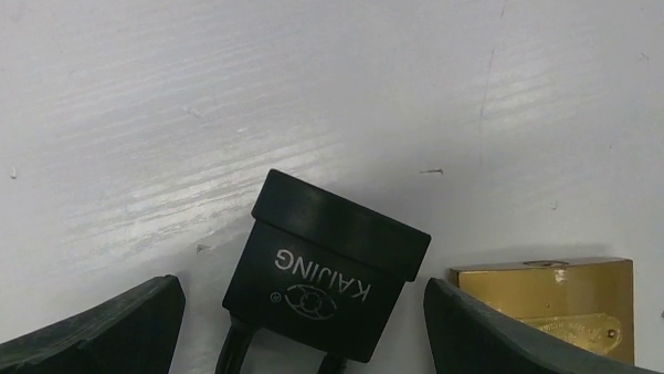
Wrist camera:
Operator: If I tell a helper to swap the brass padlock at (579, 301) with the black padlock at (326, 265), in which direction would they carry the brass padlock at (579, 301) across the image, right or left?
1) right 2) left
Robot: 2
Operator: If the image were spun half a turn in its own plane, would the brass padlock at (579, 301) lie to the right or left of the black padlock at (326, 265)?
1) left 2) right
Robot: 1
